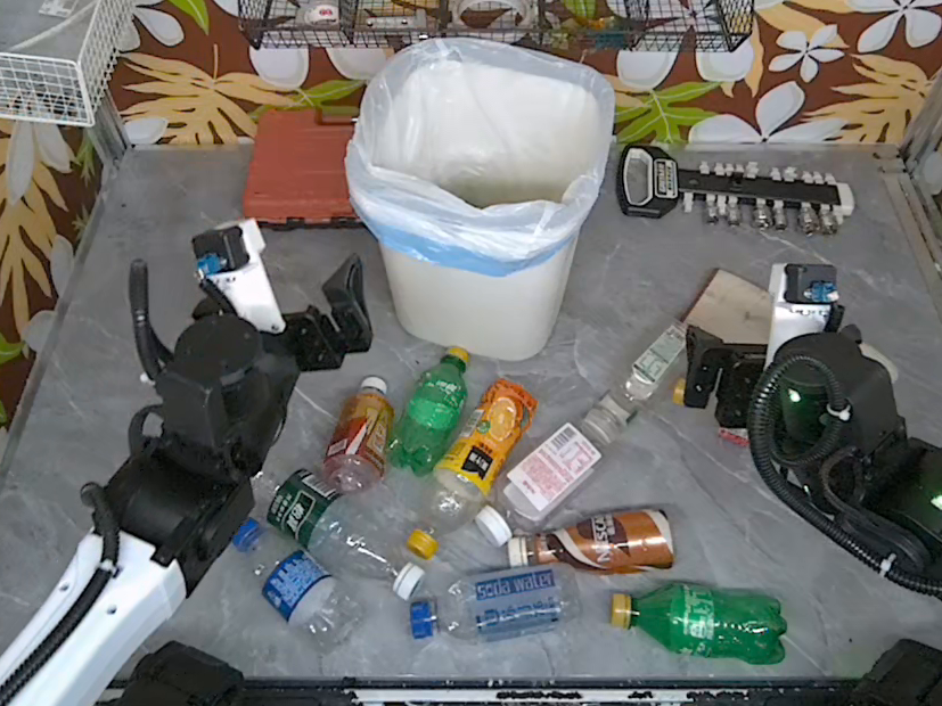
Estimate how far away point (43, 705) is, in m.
0.453
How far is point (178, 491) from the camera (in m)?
0.549
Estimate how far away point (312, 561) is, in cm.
81.7
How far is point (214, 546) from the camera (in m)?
0.549
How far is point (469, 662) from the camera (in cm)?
80.5
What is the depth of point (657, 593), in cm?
81.3
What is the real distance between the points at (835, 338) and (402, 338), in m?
0.562
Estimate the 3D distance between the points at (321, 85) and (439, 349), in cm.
42.5
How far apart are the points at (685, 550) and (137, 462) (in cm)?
56.6
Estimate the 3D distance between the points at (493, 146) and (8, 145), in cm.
57.8
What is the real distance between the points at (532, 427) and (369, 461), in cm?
18.8
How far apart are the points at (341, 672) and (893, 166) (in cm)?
101.9
